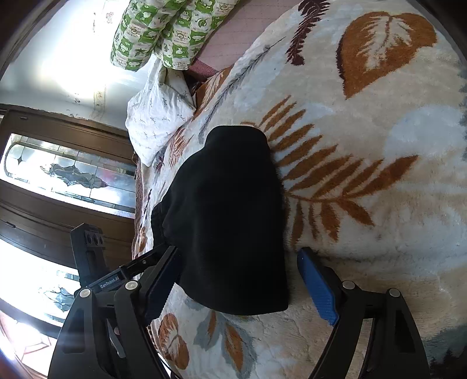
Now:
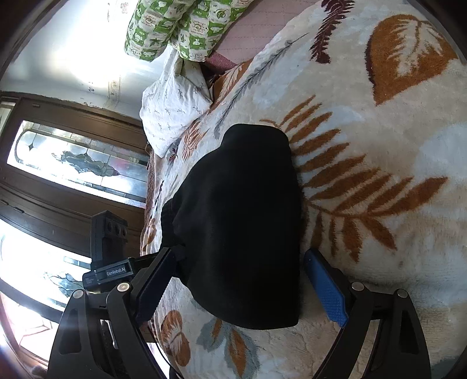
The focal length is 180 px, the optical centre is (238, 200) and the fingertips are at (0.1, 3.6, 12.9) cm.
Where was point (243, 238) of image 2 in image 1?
[229, 231]
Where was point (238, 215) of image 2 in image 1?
[223, 210]
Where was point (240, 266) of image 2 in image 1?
[228, 256]
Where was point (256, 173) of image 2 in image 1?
[238, 170]
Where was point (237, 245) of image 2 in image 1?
[224, 238]
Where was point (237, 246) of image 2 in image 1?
[224, 239]
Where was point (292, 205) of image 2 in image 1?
[273, 197]
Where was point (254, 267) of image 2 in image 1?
[241, 256]
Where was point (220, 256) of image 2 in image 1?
[209, 249]
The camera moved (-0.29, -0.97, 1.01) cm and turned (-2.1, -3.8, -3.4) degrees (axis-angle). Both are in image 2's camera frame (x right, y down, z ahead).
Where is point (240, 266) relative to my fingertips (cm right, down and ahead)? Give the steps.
Same point in image 1: (228, 256)
Lens distortion: small
Corrected for the turn = (228, 256) rotated by (2.1, 3.8, 3.4) degrees = (237, 248)
Shift in y = 248 - 266 = -18 px
Pixels from centre = 248 - 200 = 48 px
Depth = (focal length · move down - pixels from centre · move ahead) / shift = (180 · (-0.97) - 48 · 1.01) / (-18) = (-174.6 - 48.48) / (-18) = -223.08 / (-18) = 12.4 cm
Right of the camera ≈ 0.2 cm
Down from the camera ≈ 4.7 cm
From the fingertips = (right, down, depth) - fingertips = (0.2, 4.7, 12.4) - (0.1, 3.6, 12.9) = (0.1, 1.1, -0.5) cm
Between the fingers? yes
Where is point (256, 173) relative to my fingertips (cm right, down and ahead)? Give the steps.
Same point in image 1: (238, 170)
Lens distortion: too large to triangulate
Estimated depth ≈ 13.8 cm
Right of the camera = (x - centre x) · depth / focal length = (256 - 238) · 13.8 / 180 = 1.4 cm
Down from the camera = (y - centre y) · depth / focal length = (173 - 200) · 13.8 / 180 = -2.1 cm
From the fingertips = (right, down, depth) - fingertips = (1.4, -2.1, 13.8) - (0.1, 3.6, 12.9) = (1.3, -5.7, 0.9) cm
Between the fingers? no
